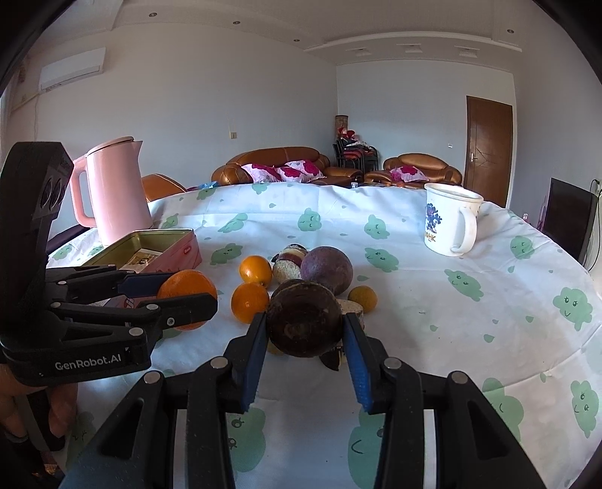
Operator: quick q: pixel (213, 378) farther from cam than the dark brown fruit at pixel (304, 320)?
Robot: no
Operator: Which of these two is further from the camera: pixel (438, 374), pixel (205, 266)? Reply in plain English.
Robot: My answer is pixel (205, 266).
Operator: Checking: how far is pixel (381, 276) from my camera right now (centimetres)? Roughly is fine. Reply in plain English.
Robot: About 26 centimeters.
